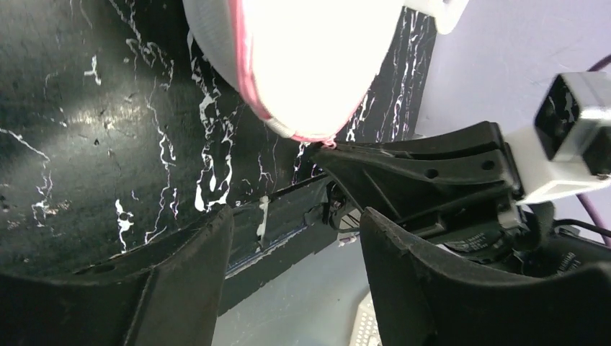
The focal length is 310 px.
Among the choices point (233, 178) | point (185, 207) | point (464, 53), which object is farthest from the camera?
point (464, 53)

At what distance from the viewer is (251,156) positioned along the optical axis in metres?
0.31

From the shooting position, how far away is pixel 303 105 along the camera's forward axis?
0.17m

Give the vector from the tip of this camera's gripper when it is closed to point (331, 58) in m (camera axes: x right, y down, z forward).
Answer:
(0.020, -0.084, 0.027)

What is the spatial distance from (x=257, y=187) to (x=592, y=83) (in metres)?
0.27

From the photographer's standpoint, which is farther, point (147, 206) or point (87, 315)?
point (147, 206)

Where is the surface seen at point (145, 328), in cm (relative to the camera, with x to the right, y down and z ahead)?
(-3.3, 3.3, 6.7)

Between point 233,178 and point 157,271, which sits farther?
point 233,178

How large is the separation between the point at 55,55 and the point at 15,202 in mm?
84

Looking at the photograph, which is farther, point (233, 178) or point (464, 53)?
point (464, 53)

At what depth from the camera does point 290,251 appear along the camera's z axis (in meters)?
0.42

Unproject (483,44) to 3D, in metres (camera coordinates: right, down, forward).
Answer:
(0.349, -0.251, 0.587)

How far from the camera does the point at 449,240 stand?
0.21 metres

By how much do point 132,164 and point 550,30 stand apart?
66.8cm

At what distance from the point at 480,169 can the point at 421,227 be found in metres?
0.06

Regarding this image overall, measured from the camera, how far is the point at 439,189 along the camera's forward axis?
20.4 centimetres

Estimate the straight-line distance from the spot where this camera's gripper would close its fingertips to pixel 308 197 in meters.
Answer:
0.27

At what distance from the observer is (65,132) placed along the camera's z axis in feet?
0.59

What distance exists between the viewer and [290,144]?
34.9 cm

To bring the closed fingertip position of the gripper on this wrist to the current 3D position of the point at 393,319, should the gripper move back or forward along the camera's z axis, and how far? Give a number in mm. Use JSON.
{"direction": "back", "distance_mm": 53}

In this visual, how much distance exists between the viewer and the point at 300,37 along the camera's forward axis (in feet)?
0.49

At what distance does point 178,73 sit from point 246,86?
10.5cm

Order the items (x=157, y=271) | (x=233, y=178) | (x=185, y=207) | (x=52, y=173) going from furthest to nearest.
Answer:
(x=233, y=178), (x=185, y=207), (x=52, y=173), (x=157, y=271)

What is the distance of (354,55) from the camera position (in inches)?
7.72

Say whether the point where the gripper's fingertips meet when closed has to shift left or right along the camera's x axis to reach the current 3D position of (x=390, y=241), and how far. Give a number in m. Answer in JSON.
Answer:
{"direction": "right", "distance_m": 0.031}

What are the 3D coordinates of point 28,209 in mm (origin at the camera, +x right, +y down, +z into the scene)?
(-158, 19, 179)

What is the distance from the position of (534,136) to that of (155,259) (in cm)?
23.5
